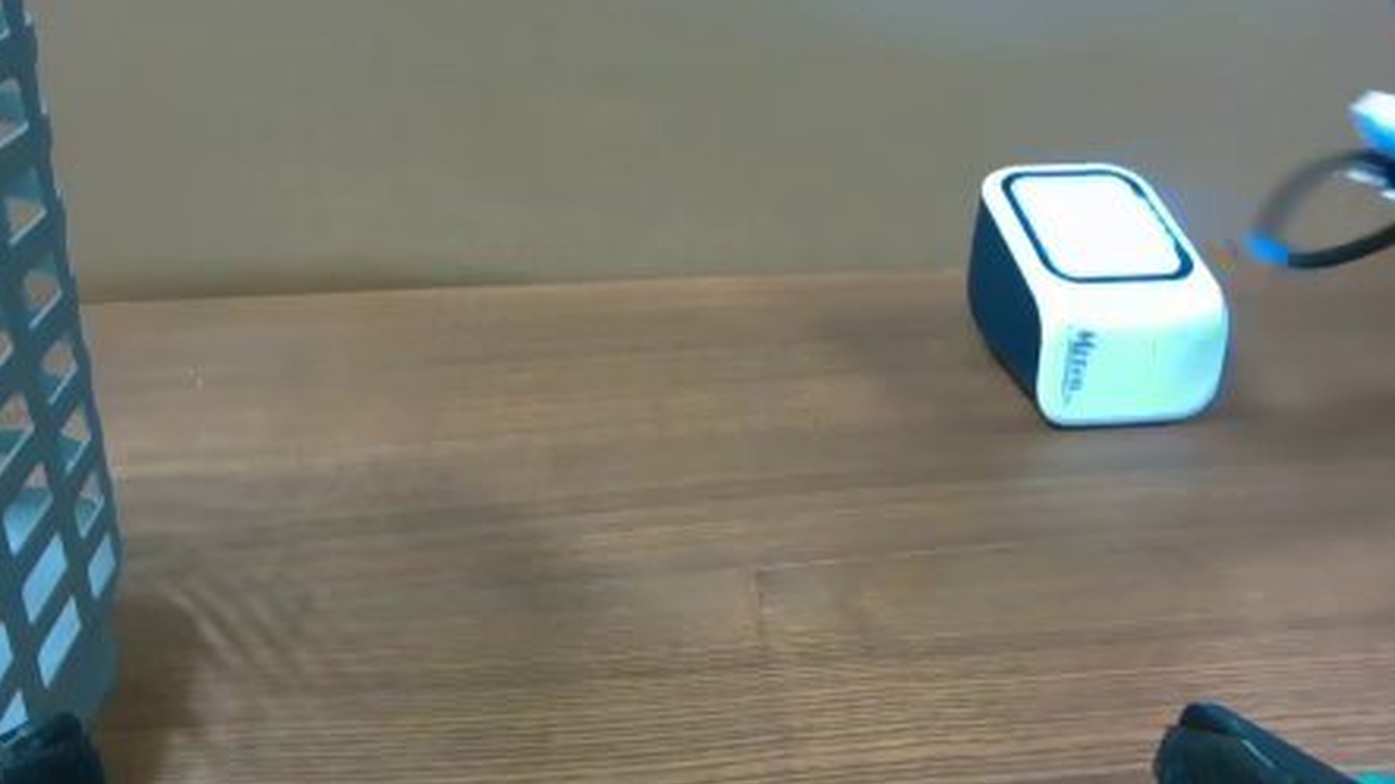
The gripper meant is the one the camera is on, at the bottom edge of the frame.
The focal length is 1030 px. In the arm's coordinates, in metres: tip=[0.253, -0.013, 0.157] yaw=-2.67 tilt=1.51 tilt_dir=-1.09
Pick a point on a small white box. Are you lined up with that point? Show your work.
Small white box: at (1097, 306)
Where the gripper would land if lowered vertically: below the image
Offset right in the image ≈ 0.199 m
Offset up in the image ≈ 0.345 m
Image right, in the arm's axes = (cos(yaw), sin(yaw)) = (cos(-2.67), sin(-2.67)) = (-0.891, -0.454)
Image up, in the arm's axes = (-sin(yaw), cos(yaw)) = (0.454, -0.891)
Move = offset right × image right + offset up × image up = 0.199 × (-0.891, -0.454) + 0.345 × (0.454, -0.891) = (-0.021, -0.398) m
New position = tip + move = (0.253, -0.013) + (-0.021, -0.398) = (0.232, -0.411) m
Length of the move = √((-0.021)² + (-0.398)²) = 0.399 m
Lined up (within 0.02 m)? 0.399 ≥ 0.02, so no
